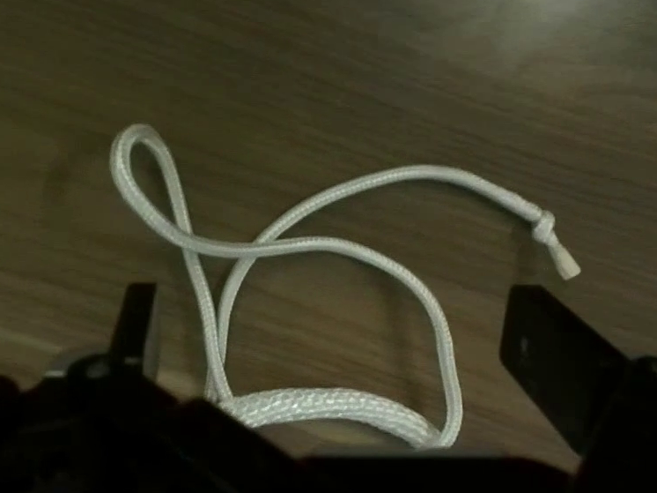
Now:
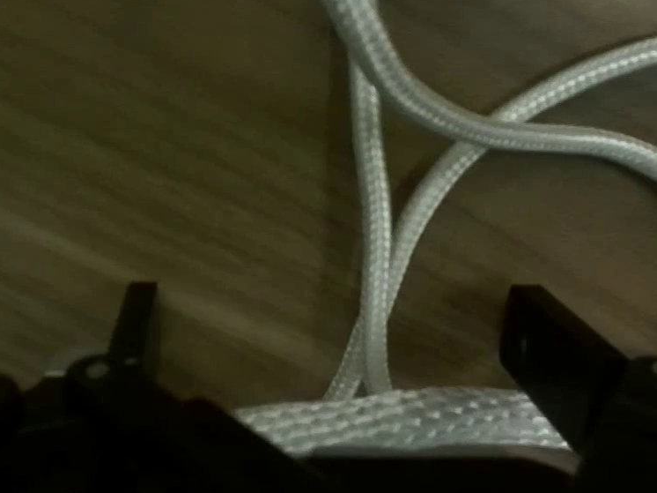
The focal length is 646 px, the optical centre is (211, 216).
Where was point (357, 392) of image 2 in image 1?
[218, 404]
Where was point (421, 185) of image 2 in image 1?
[227, 280]
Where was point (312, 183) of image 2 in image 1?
[168, 286]
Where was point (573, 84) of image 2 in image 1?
[294, 215]
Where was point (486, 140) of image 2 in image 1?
[254, 254]
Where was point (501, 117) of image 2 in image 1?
[260, 240]
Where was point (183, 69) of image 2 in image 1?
[85, 236]
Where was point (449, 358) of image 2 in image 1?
[269, 375]
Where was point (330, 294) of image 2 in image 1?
[191, 347]
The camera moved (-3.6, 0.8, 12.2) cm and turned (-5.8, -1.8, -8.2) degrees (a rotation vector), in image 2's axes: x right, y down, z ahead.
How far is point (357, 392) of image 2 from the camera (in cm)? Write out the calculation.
Same point in image 1: (218, 404)
Lens distortion: small
Without the rotation = (218, 404) rotated by (5.8, 1.8, 8.2) degrees = (216, 336)
Shift in x = 216 - 357 = -141 px
Pixels from centre = 216 - 211 = 5 px
Depth = (focal length * move right - pixels from centre * move ahead) / shift = (646 * (-3.6) - 5 * 12.2) / (-141) = (-2325.6 - 61) / (-141) = -2386.6 / (-141) = 16.9 cm
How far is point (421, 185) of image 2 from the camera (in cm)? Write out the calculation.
Same point in image 1: (227, 280)
Lens distortion: small
Without the rotation = (227, 280) rotated by (5.8, 1.8, 8.2) degrees = (243, 218)
Shift in x = 243 - 421 = -178 px
Pixels from centre = 243 - 211 = 32 px
Depth = (focal length * move right - pixels from centre * move ahead) / shift = (646 * (-3.6) - 32 * 12.2) / (-178) = (-2325.6 - 390.4) / (-178) = -2716 / (-178) = 15.3 cm
